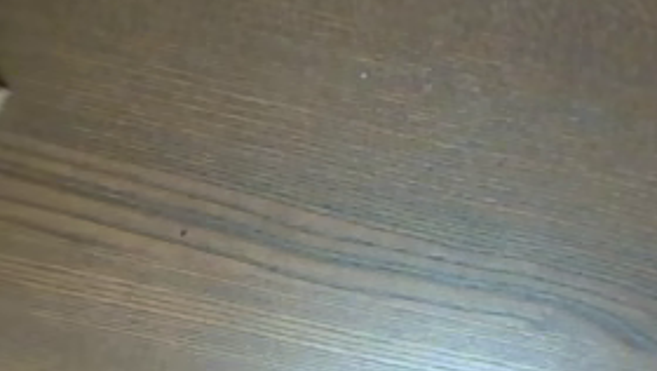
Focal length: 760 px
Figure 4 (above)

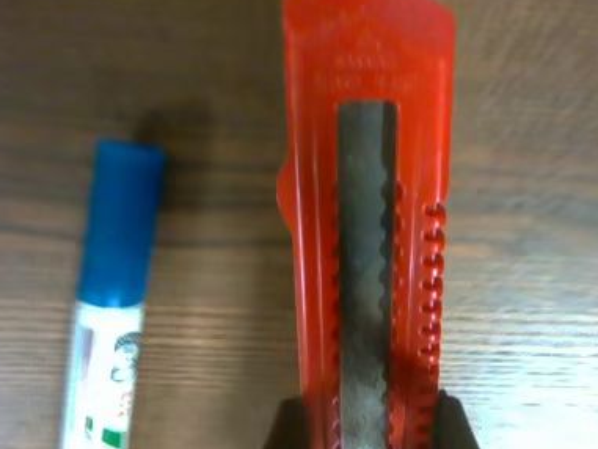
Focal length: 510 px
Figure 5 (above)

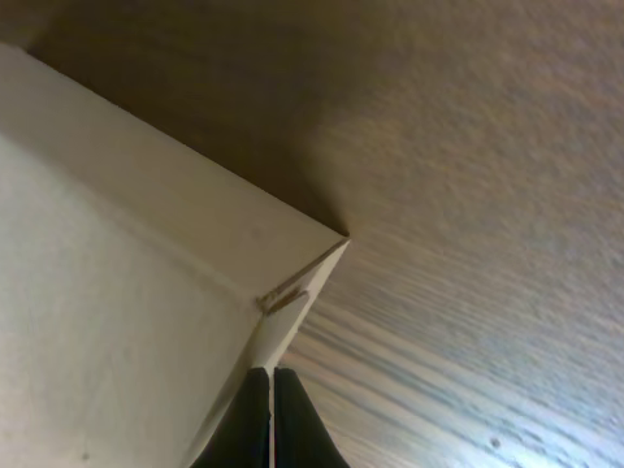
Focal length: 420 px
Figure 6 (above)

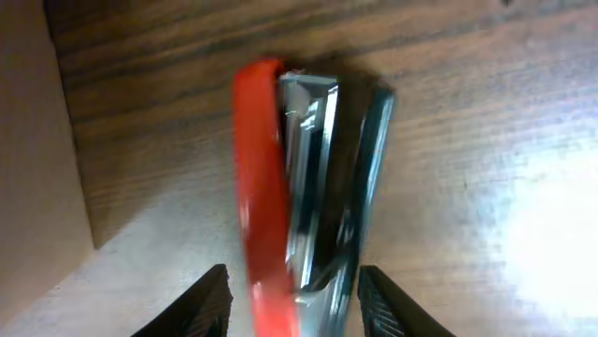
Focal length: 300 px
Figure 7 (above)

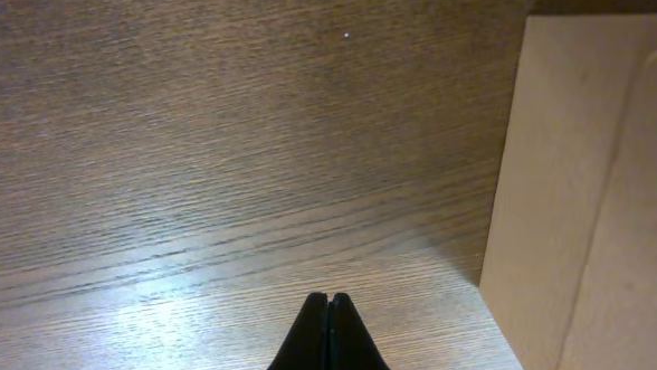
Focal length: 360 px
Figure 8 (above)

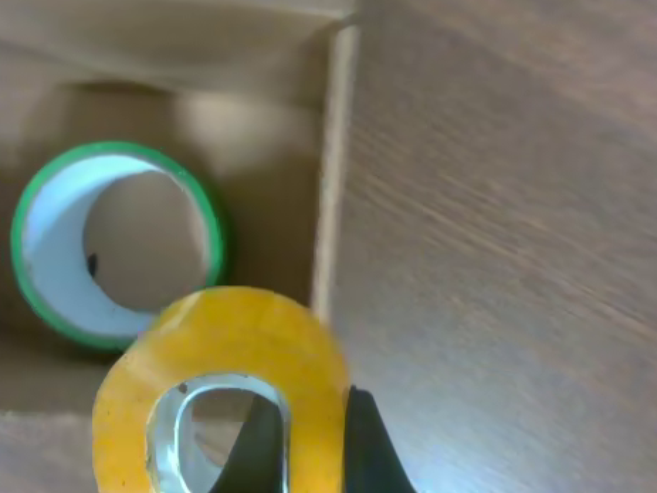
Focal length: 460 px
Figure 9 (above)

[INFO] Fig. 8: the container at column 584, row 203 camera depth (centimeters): 11.2
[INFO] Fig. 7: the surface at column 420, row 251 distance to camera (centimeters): 10.4
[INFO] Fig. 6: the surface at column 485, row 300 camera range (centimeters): 16.5
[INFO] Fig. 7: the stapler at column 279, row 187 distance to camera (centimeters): 8.7
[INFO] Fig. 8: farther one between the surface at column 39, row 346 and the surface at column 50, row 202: surface at column 39, row 346
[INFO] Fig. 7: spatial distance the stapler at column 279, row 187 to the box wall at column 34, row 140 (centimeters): 8.3
